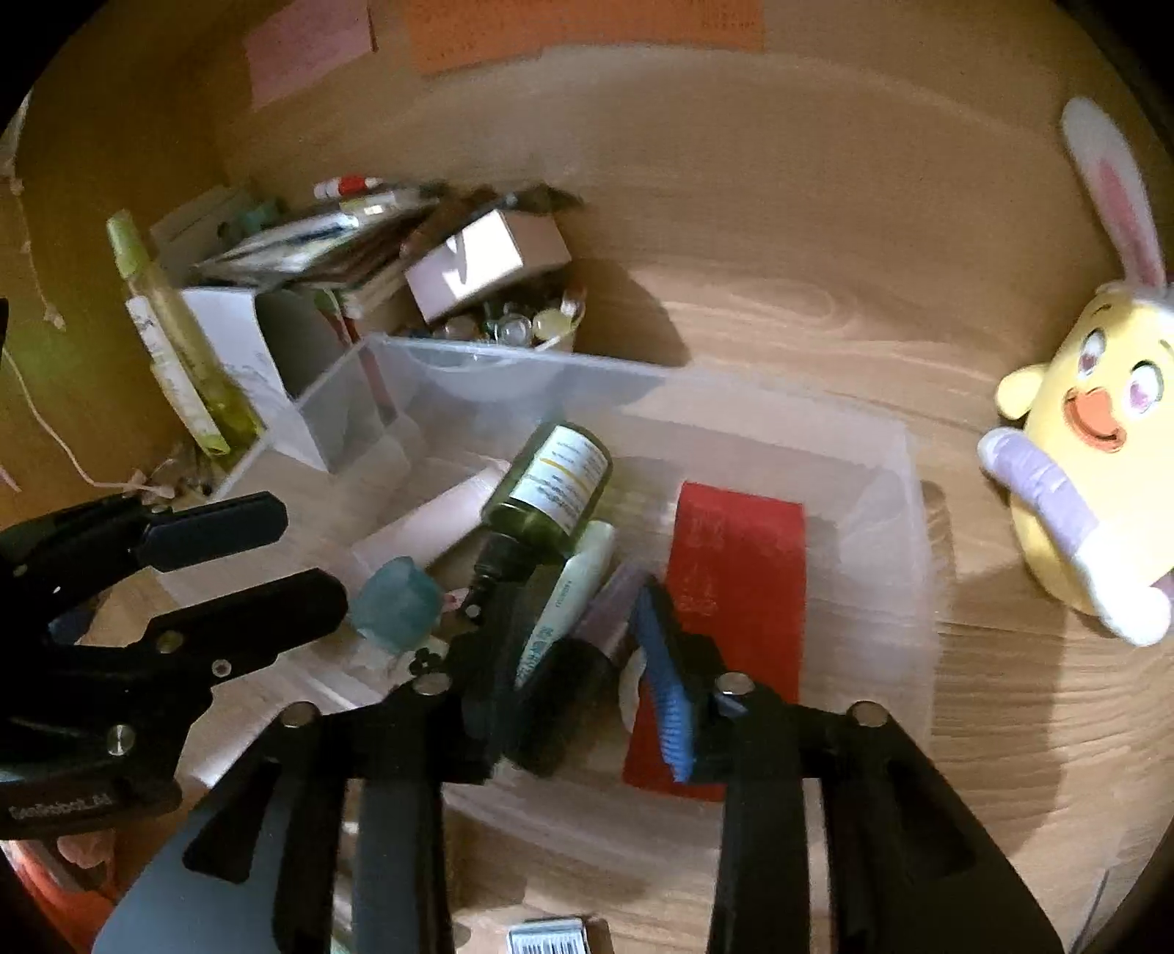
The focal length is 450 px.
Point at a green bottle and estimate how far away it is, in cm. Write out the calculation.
Location: (540, 508)
Edges: (472, 618), (589, 431)
Apparent size = sqrt((589 - 472)^2 + (618 - 431)^2) = 221 px
True size: about 9.1 cm
Distance = focal length * true size / apparent size = 450 * 9.1 / 221 = 18.5 cm
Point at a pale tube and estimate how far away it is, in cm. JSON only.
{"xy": [580, 577], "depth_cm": 17.7}
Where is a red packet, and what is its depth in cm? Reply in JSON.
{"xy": [735, 577], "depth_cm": 15.8}
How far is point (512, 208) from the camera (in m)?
0.21
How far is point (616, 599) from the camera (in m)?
0.16
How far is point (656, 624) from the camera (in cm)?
10.1
